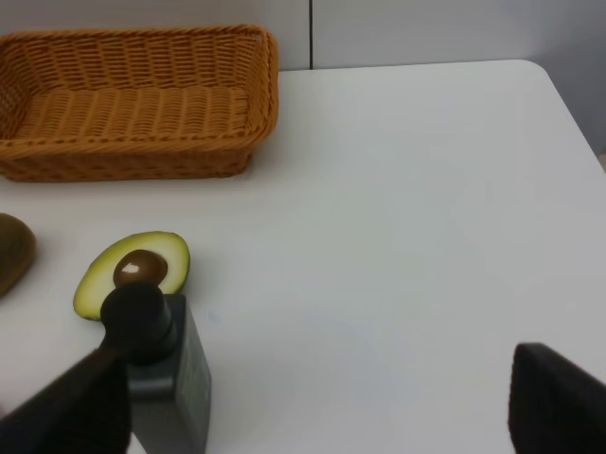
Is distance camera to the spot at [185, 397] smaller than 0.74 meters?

yes

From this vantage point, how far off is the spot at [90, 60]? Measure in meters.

Estimated at 0.623 meters.

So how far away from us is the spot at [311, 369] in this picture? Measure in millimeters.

Maybe 412 millimeters.

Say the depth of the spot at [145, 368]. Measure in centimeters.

I'd estimate 30.3 centimeters.

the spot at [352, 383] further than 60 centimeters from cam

no

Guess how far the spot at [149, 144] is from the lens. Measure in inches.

Estimated at 18.9 inches.

